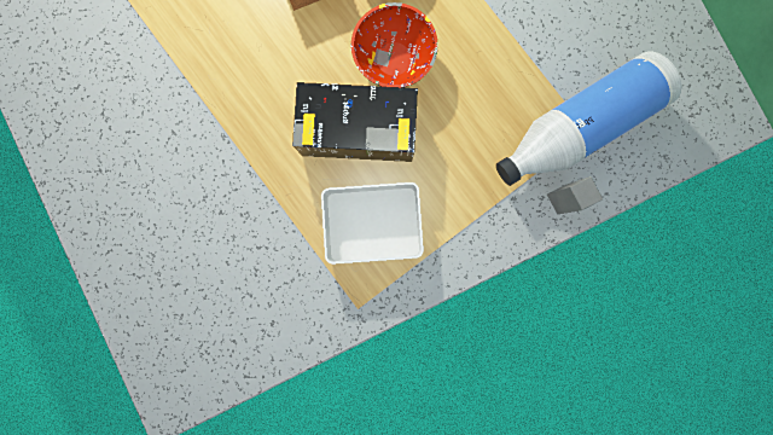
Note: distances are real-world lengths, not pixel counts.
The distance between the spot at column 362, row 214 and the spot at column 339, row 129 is 11 cm.
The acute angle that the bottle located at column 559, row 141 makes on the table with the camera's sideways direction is 32°.
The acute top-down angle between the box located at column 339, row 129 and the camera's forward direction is 83°.
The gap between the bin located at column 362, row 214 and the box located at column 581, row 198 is 15 cm.
